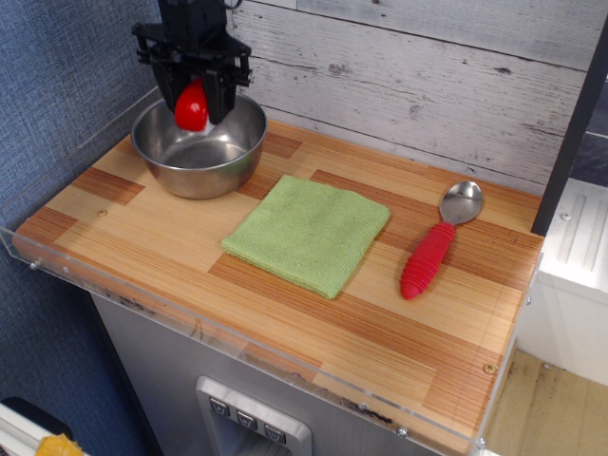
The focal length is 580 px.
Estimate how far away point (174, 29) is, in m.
0.42
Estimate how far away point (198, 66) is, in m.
0.45
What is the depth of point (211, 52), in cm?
42.4
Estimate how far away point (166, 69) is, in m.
0.45
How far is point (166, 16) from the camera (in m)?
0.41
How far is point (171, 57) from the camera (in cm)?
45.2
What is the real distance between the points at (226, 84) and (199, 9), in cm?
5.7
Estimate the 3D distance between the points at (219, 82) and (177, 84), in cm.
5.3
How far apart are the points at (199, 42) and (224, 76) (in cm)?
3.1
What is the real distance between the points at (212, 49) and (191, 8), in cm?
3.3
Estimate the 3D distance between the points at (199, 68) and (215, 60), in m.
0.02
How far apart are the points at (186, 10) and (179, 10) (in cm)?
0.7
